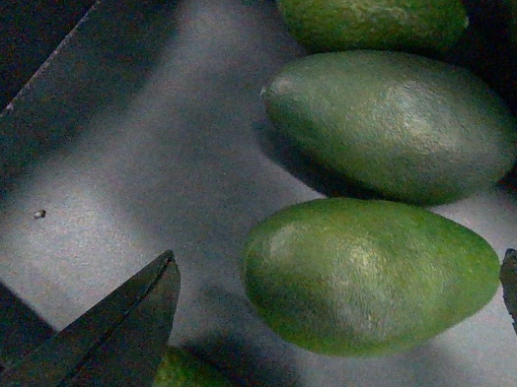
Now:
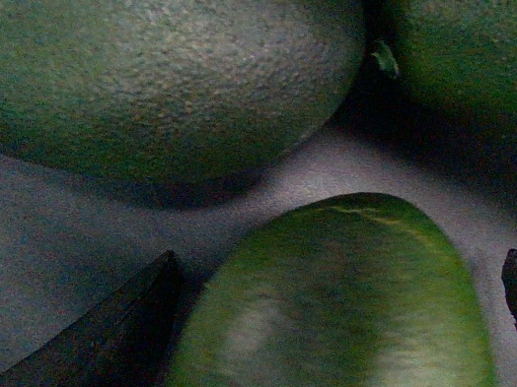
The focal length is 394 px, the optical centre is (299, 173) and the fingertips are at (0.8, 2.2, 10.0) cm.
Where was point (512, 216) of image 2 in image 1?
out of view
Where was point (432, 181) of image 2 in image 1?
out of view
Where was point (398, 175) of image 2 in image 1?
[512, 208]
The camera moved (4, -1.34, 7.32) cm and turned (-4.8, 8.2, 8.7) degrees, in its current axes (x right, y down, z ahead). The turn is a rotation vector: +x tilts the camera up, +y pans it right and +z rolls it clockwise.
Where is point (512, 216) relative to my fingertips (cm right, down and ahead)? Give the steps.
Match in image 1: out of view, so can't triangulate
Depth ≈ 11.2 cm
Right of the camera = (x − centre x) × depth ÷ focal length = (512 − 299) × 11.2 ÷ 394 = 6.1 cm
Down from the camera = (y − centre y) × depth ÷ focal length = (216 − 173) × 11.2 ÷ 394 = 1.2 cm
Offset = (right, down, depth) − fingertips = (6.1, 1.2, 11.2) − (0.8, 2.2, 10.0) = (5.3, -1.0, 1.2) cm
Would the fingertips close on that exact spot? no
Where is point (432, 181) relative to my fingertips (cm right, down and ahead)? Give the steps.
Match in image 1: out of view, so can't triangulate
Depth ≈ 11.1 cm
Right of the camera = (x − centre x) × depth ÷ focal length = (432 − 299) × 11.1 ÷ 394 = 3.7 cm
Down from the camera = (y − centre y) × depth ÷ focal length = (181 − 173) × 11.1 ÷ 394 = 0.2 cm
Offset = (right, down, depth) − fingertips = (3.7, 0.2, 11.1) − (0.8, 2.2, 10.0) = (2.9, -2.0, 1.1) cm
Would the fingertips close on that exact spot? no
